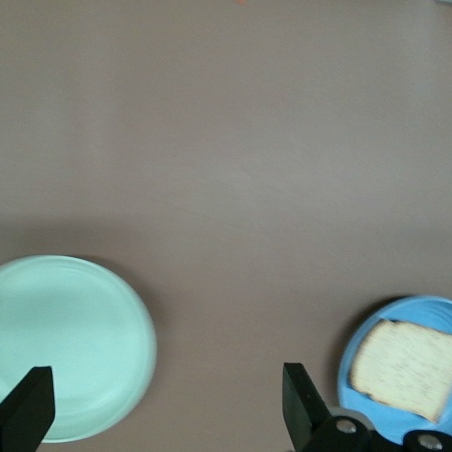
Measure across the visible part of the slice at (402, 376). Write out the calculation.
Real size ~ 10.0 cm
Edge pixels: (392, 405), (421, 326)
Size in the image = sqrt((421 - 392)**2 + (405 - 326)**2) = 84 px
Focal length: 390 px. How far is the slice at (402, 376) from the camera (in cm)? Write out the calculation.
Distance from the camera = focal length * real size / size in the image = 390 * 10.0 / 84 = 46.4 cm
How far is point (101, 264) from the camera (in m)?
0.42
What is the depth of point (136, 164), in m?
0.42
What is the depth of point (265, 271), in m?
0.44
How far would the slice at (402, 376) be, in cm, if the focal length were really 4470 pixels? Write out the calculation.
Distance from the camera = focal length * real size / size in the image = 4470 * 10.0 / 84 = 532.1 cm
